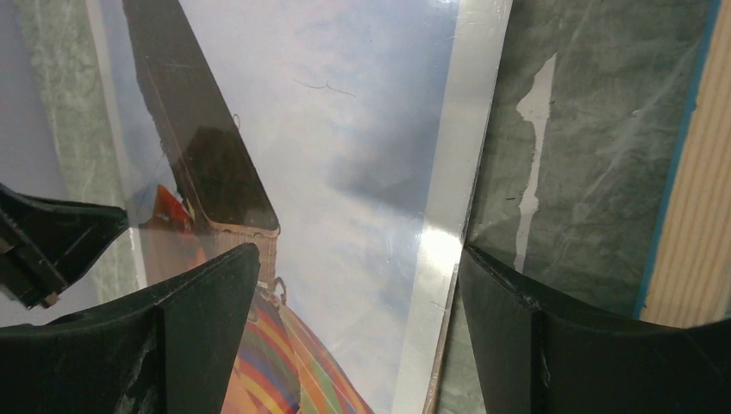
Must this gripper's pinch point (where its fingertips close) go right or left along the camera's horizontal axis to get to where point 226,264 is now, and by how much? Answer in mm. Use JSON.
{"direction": "left", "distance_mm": 40}

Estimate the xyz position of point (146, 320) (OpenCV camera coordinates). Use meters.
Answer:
(-0.047, 0.024, 0.077)

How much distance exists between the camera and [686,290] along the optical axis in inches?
3.82

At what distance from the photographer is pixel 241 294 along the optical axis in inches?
5.15

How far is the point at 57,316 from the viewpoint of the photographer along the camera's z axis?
0.464m

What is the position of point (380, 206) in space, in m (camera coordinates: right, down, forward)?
(0.004, 0.001, 0.165)

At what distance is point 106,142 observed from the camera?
332 mm

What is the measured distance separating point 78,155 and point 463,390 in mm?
426

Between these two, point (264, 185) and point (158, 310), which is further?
point (264, 185)

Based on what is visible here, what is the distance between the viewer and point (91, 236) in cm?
29.8

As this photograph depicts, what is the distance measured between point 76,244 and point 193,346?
266 millimetres

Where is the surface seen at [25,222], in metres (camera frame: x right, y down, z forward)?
(-0.236, 0.012, 0.252)

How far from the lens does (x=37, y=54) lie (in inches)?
14.60

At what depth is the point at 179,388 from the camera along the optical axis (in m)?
0.089

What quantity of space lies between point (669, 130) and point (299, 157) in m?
0.147

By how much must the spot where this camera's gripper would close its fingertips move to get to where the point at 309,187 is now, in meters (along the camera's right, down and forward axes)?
(-0.026, -0.028, 0.041)

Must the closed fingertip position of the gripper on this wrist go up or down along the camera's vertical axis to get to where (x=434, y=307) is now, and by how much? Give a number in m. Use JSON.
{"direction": "down", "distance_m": 0.027}

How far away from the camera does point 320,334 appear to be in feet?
0.719

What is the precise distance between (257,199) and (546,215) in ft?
0.515

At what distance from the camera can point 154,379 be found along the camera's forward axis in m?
0.079

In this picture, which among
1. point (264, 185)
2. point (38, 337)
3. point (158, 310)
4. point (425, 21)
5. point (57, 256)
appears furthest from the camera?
point (57, 256)

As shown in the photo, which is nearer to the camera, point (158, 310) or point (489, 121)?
point (158, 310)

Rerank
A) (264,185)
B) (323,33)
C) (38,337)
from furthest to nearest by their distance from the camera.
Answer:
(264,185) > (323,33) > (38,337)

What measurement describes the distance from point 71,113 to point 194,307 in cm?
38.3

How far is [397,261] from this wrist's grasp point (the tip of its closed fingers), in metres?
0.027

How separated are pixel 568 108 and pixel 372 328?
0.135 m
